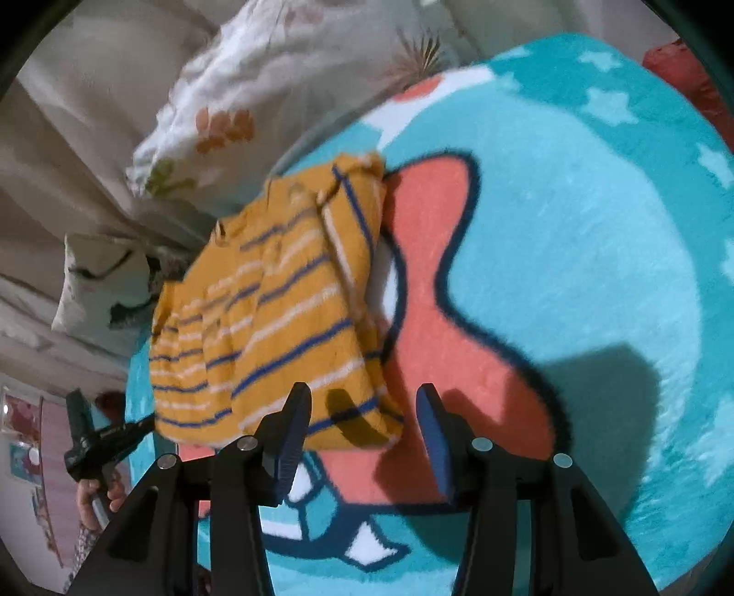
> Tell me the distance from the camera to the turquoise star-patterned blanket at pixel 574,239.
11.8 centimetres.
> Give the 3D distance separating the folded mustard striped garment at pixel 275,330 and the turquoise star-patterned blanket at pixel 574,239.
18.9 centimetres.
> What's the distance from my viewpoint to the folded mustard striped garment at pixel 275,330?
17.6 centimetres.
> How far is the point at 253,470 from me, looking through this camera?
6.8 centimetres.
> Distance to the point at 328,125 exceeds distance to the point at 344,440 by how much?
14.0 centimetres.
